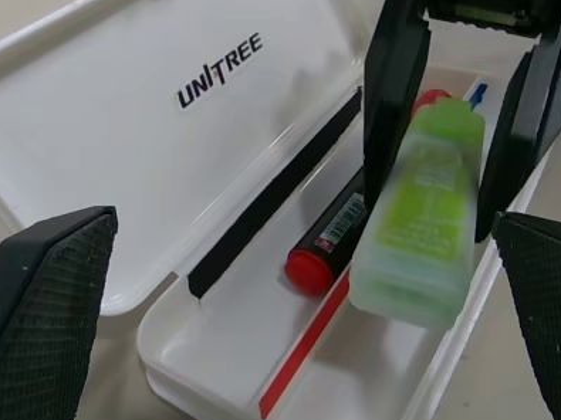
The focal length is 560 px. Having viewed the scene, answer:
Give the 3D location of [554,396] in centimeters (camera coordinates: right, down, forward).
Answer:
(4.0, 2.7, 8.3)

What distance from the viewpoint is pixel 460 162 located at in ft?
0.513

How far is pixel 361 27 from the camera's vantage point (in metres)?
0.277

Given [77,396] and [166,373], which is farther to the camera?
[166,373]

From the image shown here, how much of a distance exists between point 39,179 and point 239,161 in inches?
3.09

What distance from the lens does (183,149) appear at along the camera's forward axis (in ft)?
0.649

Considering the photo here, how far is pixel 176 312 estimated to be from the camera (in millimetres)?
189

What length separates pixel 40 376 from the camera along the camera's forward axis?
0.226 ft

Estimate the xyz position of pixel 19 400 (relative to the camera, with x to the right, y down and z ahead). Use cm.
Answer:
(-3.0, 2.2, 6.4)

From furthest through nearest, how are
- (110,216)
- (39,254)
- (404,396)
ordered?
1. (404,396)
2. (110,216)
3. (39,254)

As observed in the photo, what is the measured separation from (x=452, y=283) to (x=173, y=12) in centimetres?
13.2

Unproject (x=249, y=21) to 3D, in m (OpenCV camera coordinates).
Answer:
(-0.012, -0.075, 0.221)

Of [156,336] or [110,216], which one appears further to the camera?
[156,336]

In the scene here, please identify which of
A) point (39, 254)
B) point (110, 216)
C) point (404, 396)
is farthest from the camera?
point (404, 396)

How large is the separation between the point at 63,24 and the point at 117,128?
0.035m

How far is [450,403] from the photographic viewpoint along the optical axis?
0.161 meters

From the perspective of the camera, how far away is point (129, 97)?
18.3cm

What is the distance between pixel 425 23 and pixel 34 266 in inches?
4.98

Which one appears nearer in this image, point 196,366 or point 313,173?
point 196,366

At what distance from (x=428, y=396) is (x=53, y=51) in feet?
0.479

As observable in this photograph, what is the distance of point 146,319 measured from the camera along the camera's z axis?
181 millimetres

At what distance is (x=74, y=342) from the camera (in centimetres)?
8.0
